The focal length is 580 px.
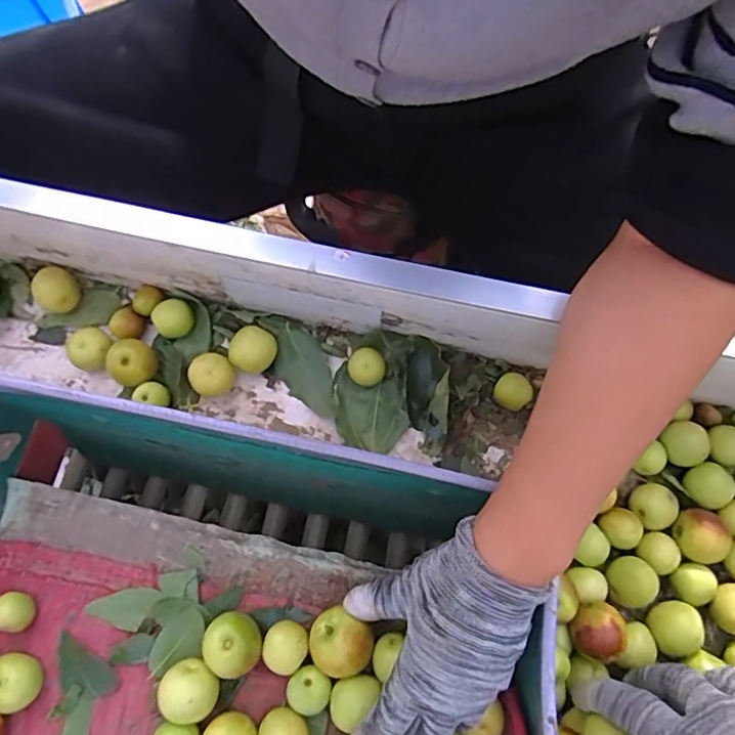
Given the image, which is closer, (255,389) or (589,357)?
(589,357)

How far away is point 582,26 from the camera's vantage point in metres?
0.253

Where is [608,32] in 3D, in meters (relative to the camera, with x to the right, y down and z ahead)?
(0.107, -0.148, 0.255)

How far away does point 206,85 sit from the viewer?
44.1 centimetres

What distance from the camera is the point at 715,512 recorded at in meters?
0.418

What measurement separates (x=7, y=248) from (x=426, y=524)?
409 mm

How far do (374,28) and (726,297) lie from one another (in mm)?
223

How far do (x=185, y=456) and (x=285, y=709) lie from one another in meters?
0.208

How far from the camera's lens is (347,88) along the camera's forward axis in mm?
351

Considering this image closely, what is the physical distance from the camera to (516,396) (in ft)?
1.441

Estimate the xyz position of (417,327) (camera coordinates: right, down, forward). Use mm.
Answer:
(37, -30, 426)

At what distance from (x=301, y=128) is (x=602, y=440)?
33.2cm

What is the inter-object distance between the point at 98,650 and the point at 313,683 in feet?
0.493

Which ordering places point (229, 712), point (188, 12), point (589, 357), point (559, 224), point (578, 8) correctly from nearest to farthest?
point (578, 8), point (589, 357), point (229, 712), point (188, 12), point (559, 224)

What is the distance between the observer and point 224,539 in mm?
425

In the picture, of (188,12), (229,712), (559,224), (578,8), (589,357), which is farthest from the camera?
(559,224)

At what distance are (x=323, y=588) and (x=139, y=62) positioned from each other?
1.367 feet

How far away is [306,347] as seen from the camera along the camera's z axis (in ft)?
1.481

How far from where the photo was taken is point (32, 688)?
373 mm

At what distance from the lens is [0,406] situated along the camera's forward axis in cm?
40.4

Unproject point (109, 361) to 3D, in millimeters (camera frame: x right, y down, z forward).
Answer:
(-196, -4, 436)

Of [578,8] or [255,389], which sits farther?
[255,389]

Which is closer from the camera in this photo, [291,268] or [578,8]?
[578,8]
